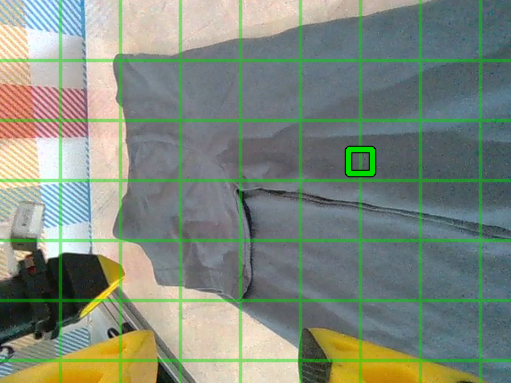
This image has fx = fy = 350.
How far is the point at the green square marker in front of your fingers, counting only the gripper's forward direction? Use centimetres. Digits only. 14
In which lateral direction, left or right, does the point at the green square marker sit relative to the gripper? right
